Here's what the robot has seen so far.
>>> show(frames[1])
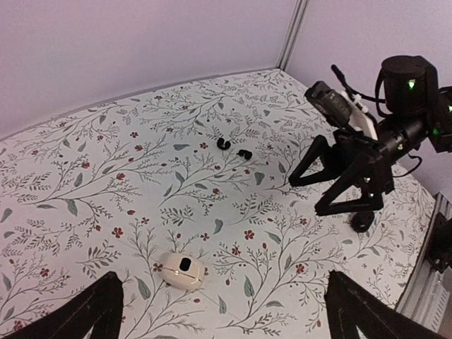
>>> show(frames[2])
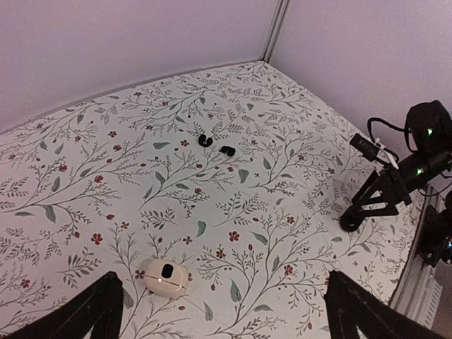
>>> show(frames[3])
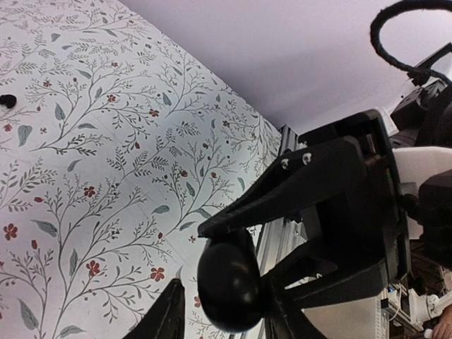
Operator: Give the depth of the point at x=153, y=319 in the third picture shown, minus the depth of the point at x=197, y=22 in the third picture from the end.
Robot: -48.2 centimeters
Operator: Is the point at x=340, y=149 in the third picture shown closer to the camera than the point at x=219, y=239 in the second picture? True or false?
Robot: True
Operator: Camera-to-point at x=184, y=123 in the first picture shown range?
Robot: About 50.9 centimeters
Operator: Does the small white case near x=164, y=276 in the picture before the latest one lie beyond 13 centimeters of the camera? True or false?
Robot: True
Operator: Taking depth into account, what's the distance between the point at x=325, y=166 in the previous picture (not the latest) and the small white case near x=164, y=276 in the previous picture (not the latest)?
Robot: About 39.6 centimeters
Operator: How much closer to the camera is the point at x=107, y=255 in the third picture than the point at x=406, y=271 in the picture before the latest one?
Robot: 12.5 centimeters
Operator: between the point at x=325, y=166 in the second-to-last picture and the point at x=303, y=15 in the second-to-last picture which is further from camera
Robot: The point at x=303, y=15 in the second-to-last picture
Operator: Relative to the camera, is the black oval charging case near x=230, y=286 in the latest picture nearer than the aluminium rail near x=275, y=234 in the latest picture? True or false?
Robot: True
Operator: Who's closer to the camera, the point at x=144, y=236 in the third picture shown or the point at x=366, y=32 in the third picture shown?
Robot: The point at x=144, y=236 in the third picture shown
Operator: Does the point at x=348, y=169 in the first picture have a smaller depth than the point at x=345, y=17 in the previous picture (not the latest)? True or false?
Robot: True
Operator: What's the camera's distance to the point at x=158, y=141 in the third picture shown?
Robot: About 35.4 centimeters
